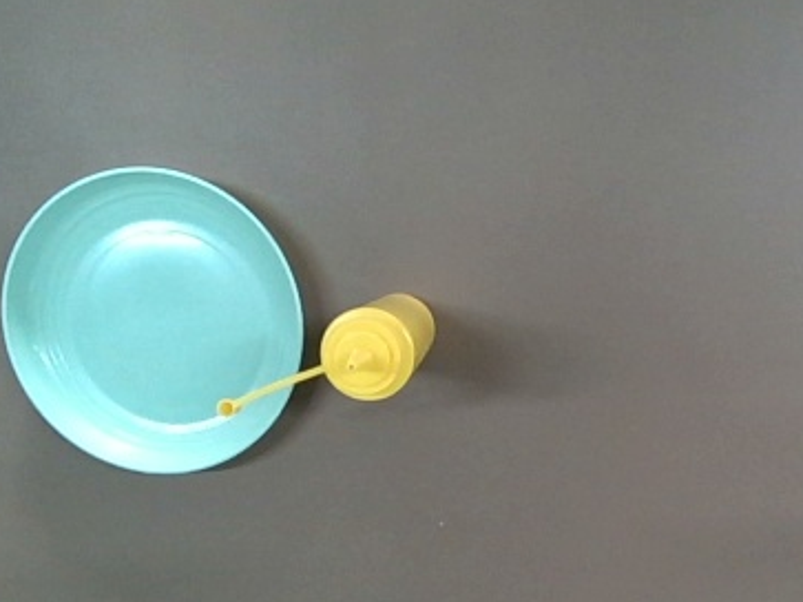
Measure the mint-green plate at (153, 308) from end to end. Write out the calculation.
Physical size ≈ 19.9 cm
Endpoints: (152, 169), (152, 472)
Size in pixels = 472 − 169 = 303 px
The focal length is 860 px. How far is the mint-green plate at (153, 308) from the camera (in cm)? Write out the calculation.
Distance from the camera = focal length × physical size / size in pixels = 860 × 19.9 / 303 = 56.5 cm
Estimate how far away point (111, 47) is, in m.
0.55
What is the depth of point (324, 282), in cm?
56.9
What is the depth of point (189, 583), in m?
0.61
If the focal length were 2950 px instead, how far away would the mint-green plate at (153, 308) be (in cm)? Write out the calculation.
Distance from the camera = focal length × physical size / size in pixels = 2950 × 19.9 / 303 = 193.7 cm
